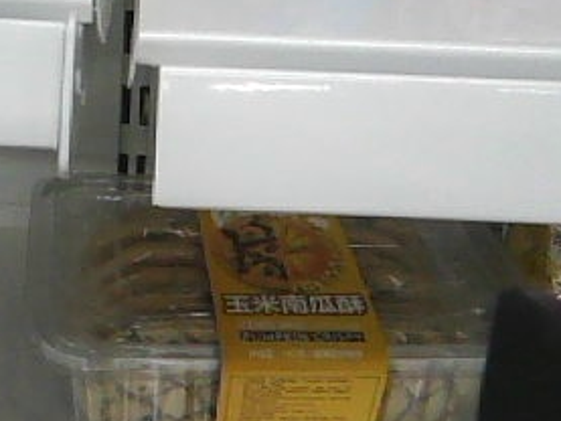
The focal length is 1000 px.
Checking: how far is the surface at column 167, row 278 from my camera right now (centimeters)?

48.1

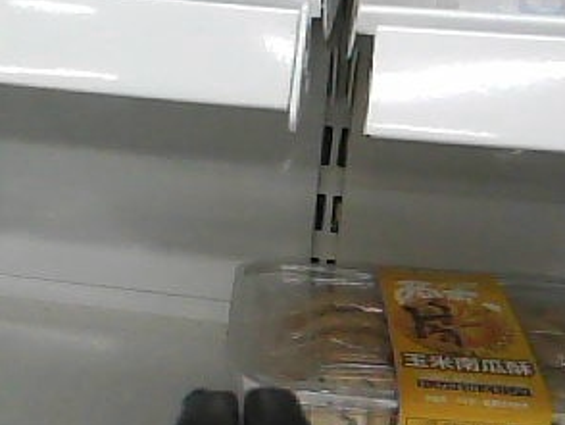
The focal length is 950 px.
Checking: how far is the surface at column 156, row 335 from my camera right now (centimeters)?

66.5

